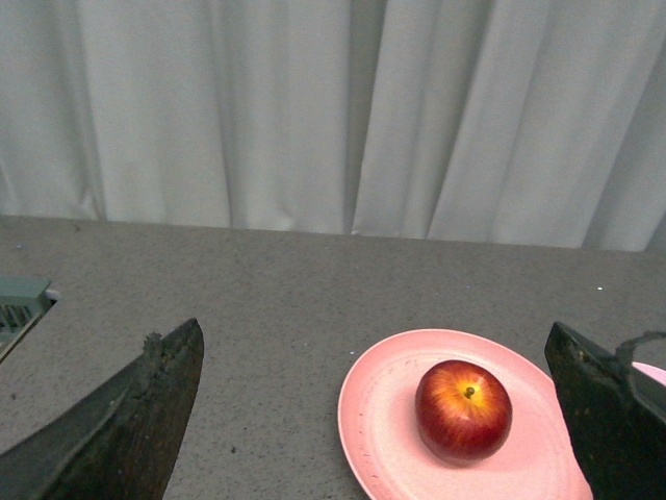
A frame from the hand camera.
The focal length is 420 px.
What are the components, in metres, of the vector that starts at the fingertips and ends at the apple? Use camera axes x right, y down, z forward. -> (0.097, 0.101, 0.235)
